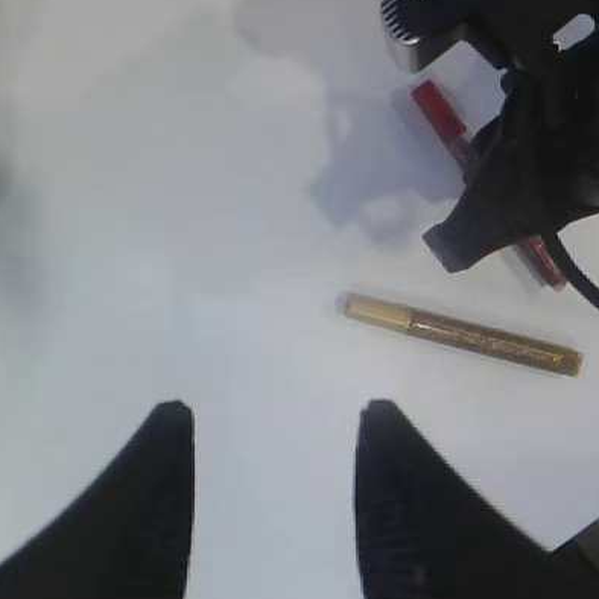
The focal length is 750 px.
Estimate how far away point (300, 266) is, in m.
0.39
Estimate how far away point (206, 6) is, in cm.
38.1
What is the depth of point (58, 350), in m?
0.37
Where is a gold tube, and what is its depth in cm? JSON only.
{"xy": [462, 335], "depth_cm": 38.6}
